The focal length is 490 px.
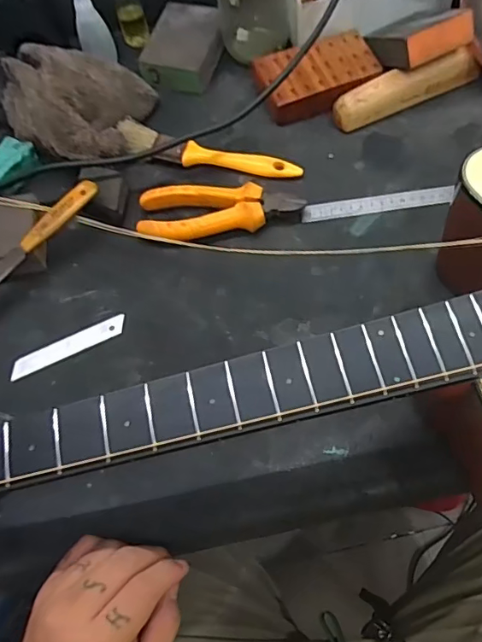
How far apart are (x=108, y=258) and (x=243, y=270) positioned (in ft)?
0.412

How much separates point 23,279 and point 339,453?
0.320m

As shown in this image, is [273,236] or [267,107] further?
[267,107]

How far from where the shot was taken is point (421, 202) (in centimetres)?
49.1

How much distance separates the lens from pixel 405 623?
459 mm

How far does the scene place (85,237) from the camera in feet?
1.654

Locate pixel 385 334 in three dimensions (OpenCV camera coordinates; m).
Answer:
(0.090, 0.010, 0.301)

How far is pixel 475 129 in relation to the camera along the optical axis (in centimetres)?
53.5

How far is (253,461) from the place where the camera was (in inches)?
14.55

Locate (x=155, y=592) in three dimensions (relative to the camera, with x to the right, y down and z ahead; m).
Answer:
(-0.057, 0.178, 0.297)

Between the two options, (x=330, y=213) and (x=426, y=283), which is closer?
(x=426, y=283)

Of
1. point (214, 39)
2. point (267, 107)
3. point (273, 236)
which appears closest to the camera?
point (273, 236)

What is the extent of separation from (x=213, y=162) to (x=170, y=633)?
431mm

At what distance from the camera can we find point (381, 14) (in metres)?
0.573

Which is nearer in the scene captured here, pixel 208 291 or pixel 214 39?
pixel 208 291

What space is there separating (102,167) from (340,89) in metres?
0.250

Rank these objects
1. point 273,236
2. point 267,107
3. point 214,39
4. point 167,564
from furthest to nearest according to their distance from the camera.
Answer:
point 214,39 > point 267,107 > point 273,236 > point 167,564

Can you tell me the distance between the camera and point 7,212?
48.5cm

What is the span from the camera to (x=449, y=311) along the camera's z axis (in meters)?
0.301

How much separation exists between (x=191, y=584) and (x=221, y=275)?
31.4cm

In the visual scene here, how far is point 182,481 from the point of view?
0.368 metres

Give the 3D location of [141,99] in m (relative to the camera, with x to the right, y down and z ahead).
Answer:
(-0.095, -0.212, 0.573)

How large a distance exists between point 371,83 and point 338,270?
0.201 m
